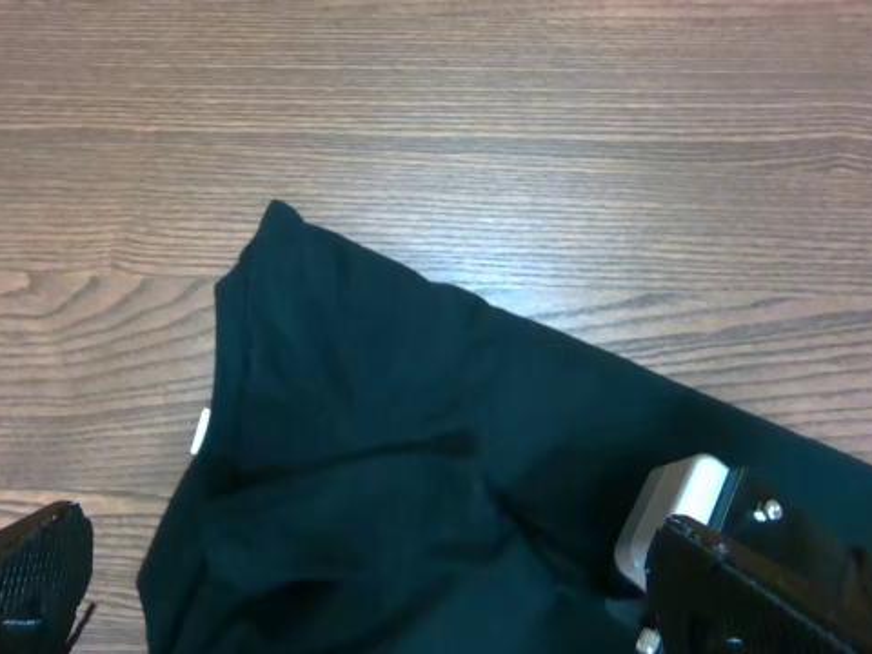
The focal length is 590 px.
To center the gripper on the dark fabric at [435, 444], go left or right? Right.
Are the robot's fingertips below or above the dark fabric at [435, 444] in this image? Below.
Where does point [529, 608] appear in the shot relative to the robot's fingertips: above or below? Below.
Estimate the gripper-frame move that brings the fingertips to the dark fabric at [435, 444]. 34 mm to the right, 130 mm down, 195 mm forward.
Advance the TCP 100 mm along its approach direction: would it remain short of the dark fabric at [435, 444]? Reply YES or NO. YES.
